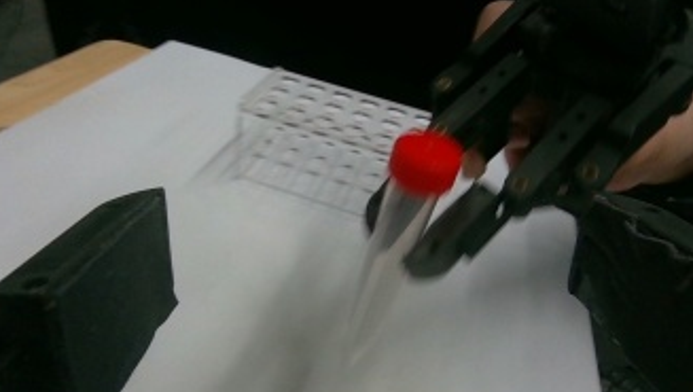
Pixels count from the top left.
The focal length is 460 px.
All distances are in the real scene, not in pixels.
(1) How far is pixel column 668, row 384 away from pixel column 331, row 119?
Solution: 304 mm
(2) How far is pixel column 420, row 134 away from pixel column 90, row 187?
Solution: 305 mm
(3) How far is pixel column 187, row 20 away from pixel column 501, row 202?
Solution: 1236 mm
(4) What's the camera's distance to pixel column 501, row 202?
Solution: 162 mm
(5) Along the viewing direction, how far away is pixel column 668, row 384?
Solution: 74 mm
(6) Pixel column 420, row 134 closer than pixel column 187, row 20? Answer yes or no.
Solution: yes
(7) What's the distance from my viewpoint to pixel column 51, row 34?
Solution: 1297 mm
